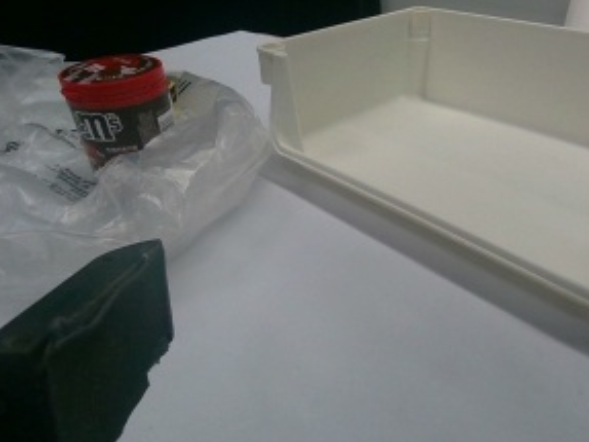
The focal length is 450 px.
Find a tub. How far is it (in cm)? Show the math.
Pixel: (115, 107)
Endpoints: (75, 119), (170, 80)
Size in the image = √((170 - 75)² + (119 - 80)²) = 103 px
True size ≈ 6.5 cm
Depth = focal length × true size / size in the image = 450 × 6.5 / 103 = 28.4 cm
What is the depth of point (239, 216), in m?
0.283
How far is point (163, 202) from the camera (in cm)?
20.9
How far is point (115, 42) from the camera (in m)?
1.115
